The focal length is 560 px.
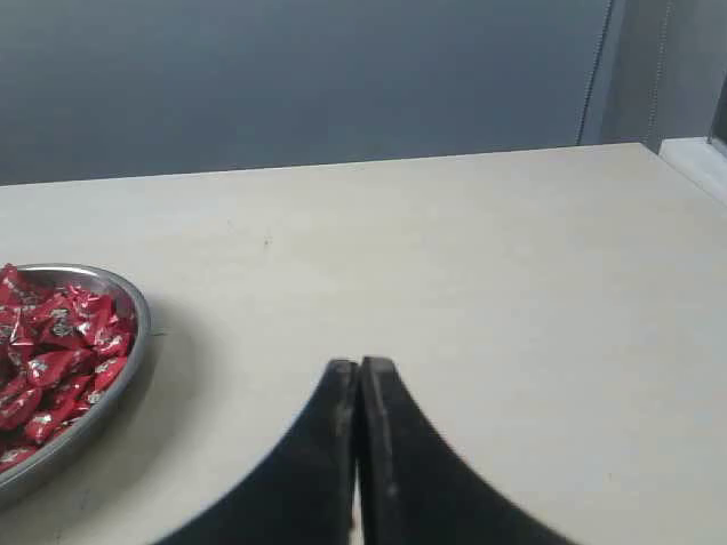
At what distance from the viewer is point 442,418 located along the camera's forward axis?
13.76 inches

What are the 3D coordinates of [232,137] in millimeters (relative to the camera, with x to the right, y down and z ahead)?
(-205, -212, 877)

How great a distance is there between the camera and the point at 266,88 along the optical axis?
84.3cm

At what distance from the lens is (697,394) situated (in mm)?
358

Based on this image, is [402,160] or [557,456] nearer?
[557,456]

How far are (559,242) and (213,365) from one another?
1.029 feet

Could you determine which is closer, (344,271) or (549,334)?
(549,334)

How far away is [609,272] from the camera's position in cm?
46.5

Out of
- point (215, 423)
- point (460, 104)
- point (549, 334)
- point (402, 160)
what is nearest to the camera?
point (215, 423)

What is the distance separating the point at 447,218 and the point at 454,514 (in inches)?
19.39

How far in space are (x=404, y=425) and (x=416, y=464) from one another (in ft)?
0.04

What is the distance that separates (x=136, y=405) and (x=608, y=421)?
293 mm

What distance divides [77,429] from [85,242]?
280mm

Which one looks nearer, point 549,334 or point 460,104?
point 549,334

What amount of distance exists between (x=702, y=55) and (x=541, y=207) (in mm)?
430

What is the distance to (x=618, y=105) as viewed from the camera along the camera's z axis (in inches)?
37.38

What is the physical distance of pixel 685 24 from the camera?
79.3cm

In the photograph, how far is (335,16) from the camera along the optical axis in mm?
800

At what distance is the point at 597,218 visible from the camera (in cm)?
53.5

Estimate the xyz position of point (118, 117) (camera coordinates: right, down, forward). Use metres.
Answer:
(-0.366, -0.232, 0.837)

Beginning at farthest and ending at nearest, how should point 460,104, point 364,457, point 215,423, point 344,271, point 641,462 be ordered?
point 460,104 → point 344,271 → point 215,423 → point 641,462 → point 364,457

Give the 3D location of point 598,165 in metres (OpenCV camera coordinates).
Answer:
(0.262, -0.120, 0.629)

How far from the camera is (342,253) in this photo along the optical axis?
1.657 ft
